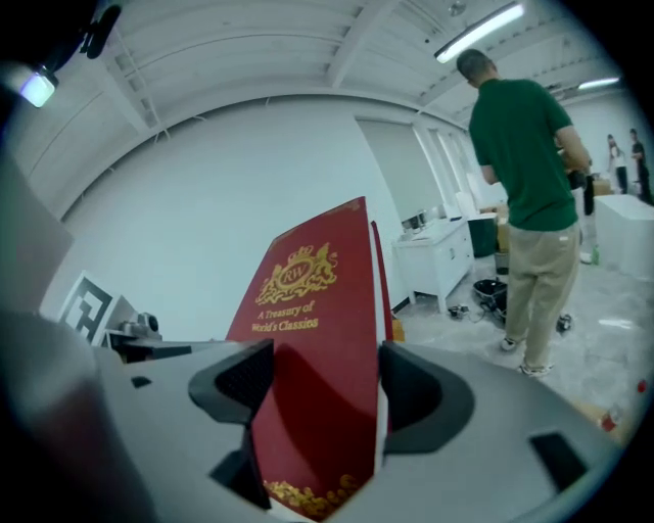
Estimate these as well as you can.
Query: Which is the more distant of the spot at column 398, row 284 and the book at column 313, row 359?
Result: Probably the spot at column 398, row 284.
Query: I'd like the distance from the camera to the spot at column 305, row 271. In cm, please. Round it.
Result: Around 14 centimeters.
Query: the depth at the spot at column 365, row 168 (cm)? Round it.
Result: Somewhere near 151 centimeters.
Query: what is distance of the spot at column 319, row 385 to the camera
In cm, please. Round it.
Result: About 9 centimeters from the camera.
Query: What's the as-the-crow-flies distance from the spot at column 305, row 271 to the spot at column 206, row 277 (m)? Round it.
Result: Looks like 1.30 meters.
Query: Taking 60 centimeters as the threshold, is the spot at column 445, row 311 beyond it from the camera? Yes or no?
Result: Yes
